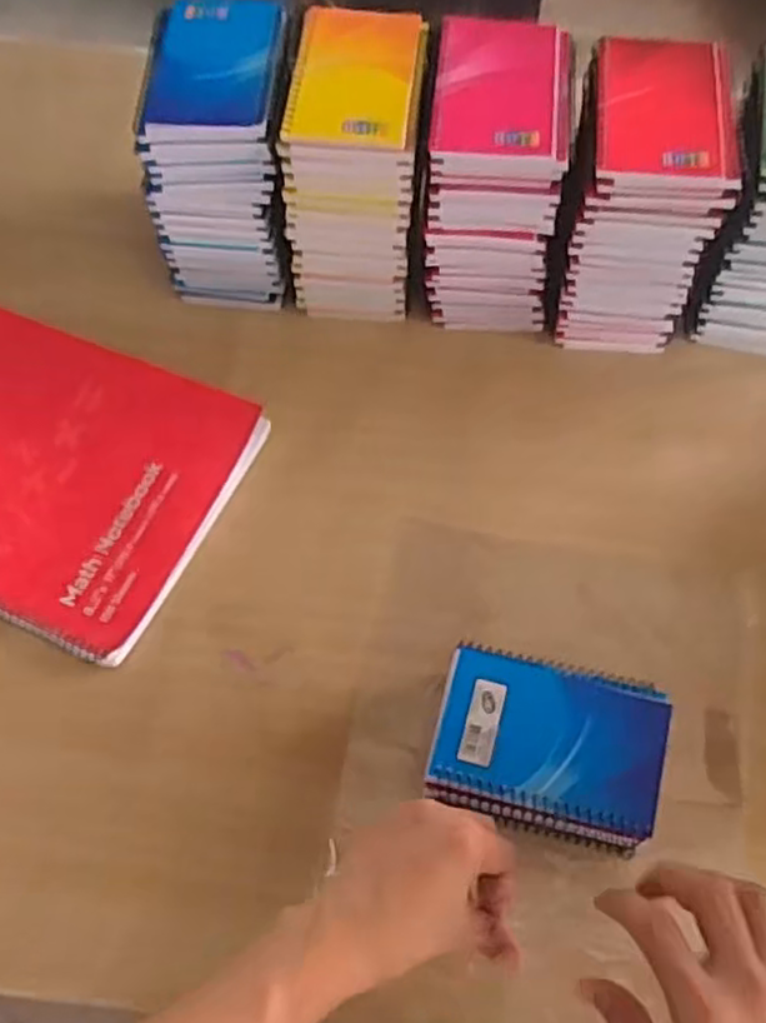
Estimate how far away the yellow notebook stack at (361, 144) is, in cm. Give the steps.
Edge pixels: (357, 9), (335, 319)
Actual size ≈ 23.5 cm
Size in the image = √((357 - 335)² + (319 - 9)²) = 311 px
Focal length ≈ 870 px
Distance = focal length × actual size / size in the image = 870 × 23.5 / 311 = 65.7 cm
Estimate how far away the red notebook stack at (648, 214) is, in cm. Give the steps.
Edge pixels: (672, 39), (632, 353)
Actual size ≈ 23.4 cm
Size in the image = √((672 - 632)² + (353 - 39)²) = 317 px
Distance = focal length × actual size / size in the image = 870 × 23.4 / 317 = 64.2 cm
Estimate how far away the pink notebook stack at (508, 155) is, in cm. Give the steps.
Edge pixels: (510, 20), (482, 331)
Actual size ≈ 23.5 cm
Size in the image = √((510 - 482)² + (331 - 20)²) = 312 px
Distance = focal length × actual size / size in the image = 870 × 23.5 / 312 = 65.5 cm
